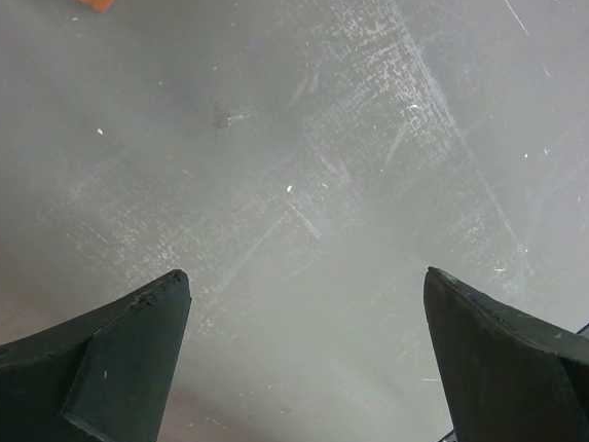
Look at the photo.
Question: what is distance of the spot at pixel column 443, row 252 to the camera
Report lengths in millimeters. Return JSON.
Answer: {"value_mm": 288}

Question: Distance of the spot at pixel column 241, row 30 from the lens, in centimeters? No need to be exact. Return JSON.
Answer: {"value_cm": 21}

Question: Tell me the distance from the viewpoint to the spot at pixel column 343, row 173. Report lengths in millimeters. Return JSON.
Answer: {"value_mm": 249}

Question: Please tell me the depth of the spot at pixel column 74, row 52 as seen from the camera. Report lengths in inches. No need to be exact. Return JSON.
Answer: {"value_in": 8}

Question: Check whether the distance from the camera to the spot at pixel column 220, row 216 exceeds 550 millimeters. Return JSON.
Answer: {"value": false}

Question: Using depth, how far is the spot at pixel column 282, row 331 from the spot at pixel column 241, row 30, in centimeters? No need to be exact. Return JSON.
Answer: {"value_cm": 19}

